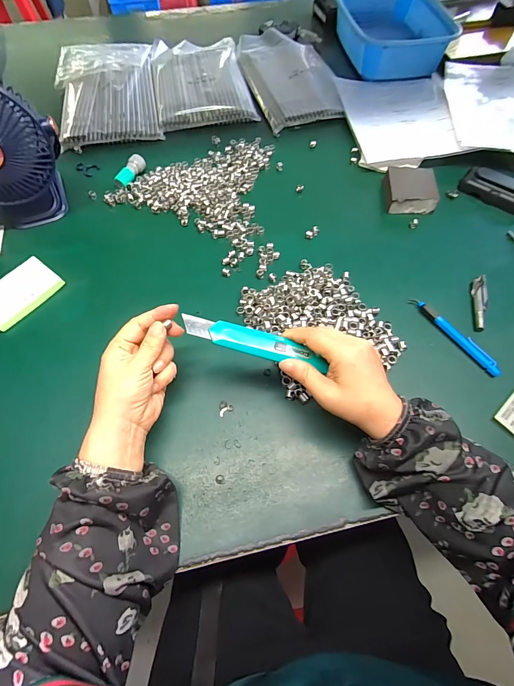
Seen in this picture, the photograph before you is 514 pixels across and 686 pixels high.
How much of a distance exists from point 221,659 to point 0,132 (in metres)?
0.68

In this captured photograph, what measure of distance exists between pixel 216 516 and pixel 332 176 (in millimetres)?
537

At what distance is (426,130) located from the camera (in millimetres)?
573

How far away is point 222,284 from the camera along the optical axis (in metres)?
0.45

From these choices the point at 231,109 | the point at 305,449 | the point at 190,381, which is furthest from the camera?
the point at 231,109

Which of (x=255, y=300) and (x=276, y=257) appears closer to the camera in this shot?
(x=255, y=300)

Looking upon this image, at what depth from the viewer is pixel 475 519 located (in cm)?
26.9

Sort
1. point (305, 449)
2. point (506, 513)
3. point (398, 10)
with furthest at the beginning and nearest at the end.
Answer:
1. point (398, 10)
2. point (305, 449)
3. point (506, 513)

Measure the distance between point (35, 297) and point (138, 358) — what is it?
0.23m

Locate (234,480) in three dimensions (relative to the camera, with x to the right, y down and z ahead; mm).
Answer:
(-22, 136, 330)

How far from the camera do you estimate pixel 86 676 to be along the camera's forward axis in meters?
0.23

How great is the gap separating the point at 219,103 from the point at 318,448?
658 millimetres

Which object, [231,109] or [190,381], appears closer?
[190,381]

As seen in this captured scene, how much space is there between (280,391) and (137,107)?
2.026 feet

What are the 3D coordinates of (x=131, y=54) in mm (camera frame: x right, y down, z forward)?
(-270, -620, 714)

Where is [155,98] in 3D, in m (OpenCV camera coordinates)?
(-0.198, -0.475, 0.645)

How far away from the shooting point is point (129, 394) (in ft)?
0.95

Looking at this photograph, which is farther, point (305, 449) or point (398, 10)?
point (398, 10)

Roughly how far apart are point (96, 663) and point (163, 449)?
161 mm

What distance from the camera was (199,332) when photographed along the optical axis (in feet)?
1.00

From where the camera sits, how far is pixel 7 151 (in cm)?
43.1

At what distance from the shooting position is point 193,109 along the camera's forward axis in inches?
24.78

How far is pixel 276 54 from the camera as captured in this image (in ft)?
2.36
